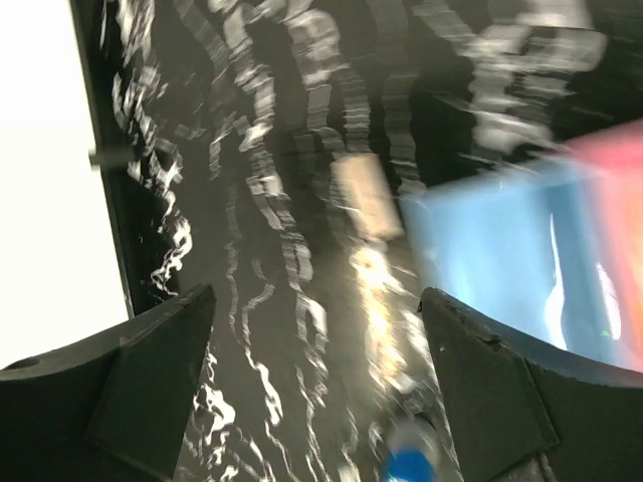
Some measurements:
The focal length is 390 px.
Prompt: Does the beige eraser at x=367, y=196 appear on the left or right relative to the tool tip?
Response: right

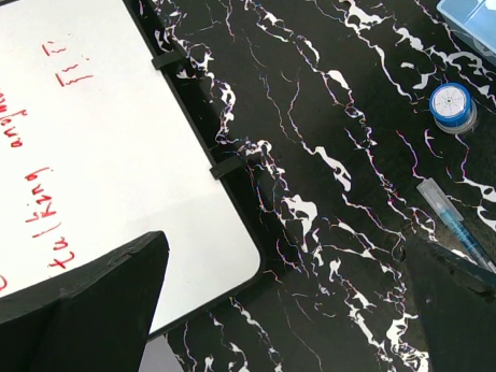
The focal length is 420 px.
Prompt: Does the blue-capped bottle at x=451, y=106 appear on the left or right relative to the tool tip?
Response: right

